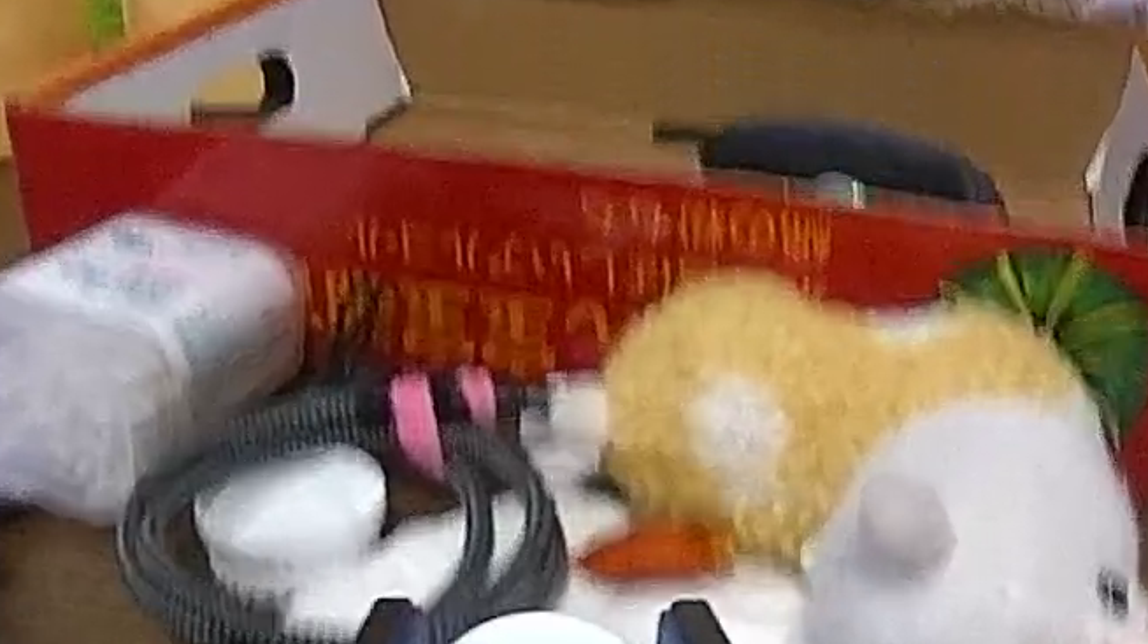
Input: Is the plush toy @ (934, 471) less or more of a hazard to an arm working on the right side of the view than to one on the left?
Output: more
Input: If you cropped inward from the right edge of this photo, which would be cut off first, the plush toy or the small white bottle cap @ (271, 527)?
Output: the plush toy
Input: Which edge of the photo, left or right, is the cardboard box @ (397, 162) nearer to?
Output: left
